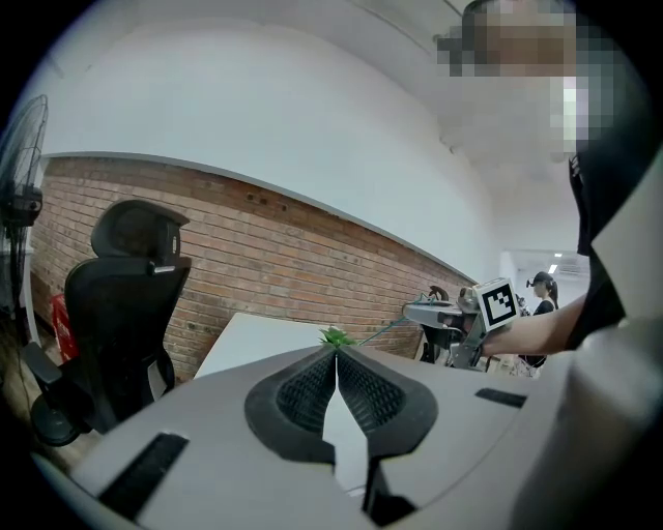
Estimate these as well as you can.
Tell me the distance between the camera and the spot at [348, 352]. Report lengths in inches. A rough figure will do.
4
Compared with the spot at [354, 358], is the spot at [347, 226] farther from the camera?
Yes
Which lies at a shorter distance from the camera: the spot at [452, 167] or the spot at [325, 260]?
spot at [325, 260]
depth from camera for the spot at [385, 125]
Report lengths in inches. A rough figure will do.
36
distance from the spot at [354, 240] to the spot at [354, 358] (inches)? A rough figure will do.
38
